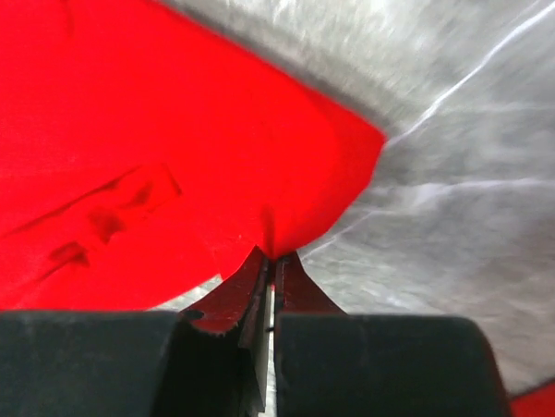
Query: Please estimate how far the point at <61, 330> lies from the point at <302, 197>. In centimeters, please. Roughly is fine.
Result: roughly 13 cm
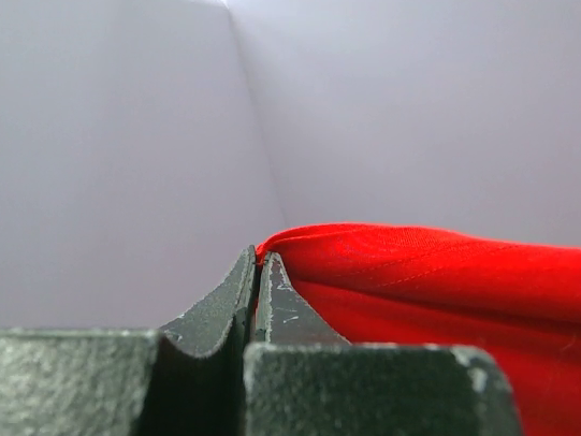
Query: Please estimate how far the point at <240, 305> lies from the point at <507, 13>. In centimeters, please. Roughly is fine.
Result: roughly 62 cm
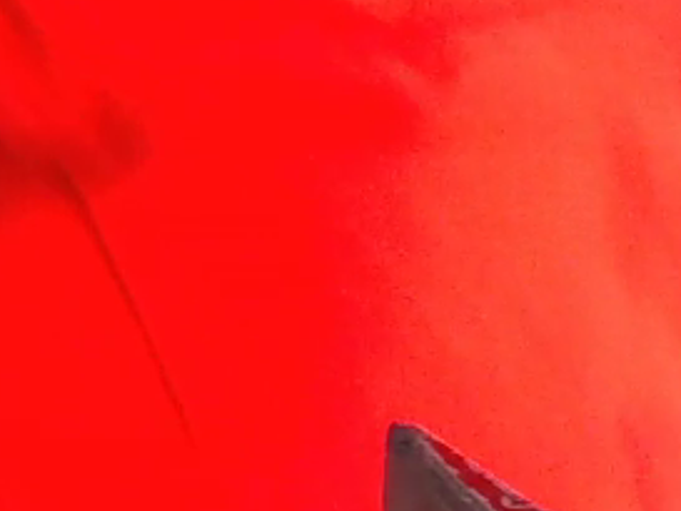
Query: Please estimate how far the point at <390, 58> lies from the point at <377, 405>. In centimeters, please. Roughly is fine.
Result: roughly 9 cm
